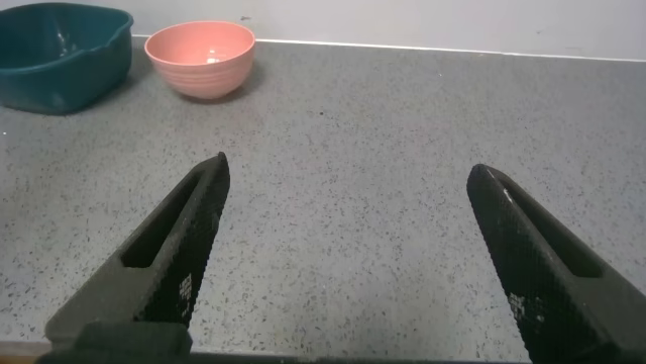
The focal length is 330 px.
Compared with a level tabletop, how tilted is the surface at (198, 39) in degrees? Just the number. 67
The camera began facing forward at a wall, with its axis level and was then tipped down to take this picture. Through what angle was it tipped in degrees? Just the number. 45
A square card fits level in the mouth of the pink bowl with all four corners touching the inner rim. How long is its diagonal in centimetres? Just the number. 13.7
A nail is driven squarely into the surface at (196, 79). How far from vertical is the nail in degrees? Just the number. 73
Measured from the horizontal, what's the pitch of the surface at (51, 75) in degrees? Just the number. 70
